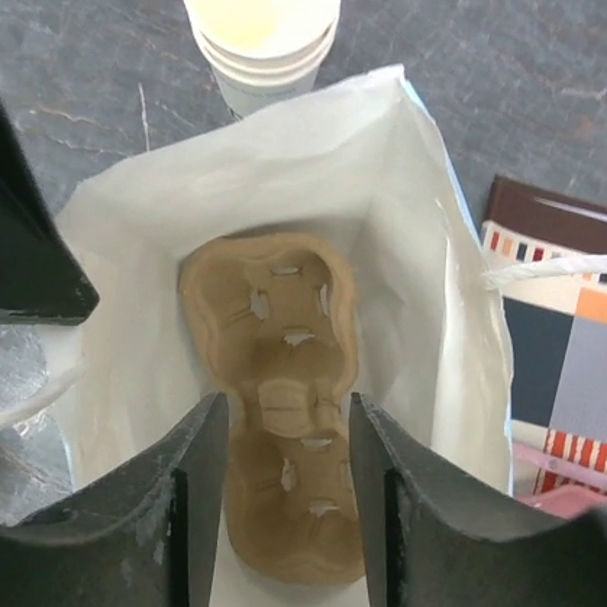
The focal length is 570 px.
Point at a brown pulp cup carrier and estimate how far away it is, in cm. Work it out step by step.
Pixel: (273, 344)
Edges: (263, 234), (285, 581)
Size in pixels = √((285 - 263)² + (581 - 234)²) = 348 px
Actual size ≈ 20.8 cm
Depth = focal length × actual size / size in pixels = 570 × 20.8 / 348 = 34.1 cm
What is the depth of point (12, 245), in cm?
16.3
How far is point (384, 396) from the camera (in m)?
0.41
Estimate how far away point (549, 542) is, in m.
0.04
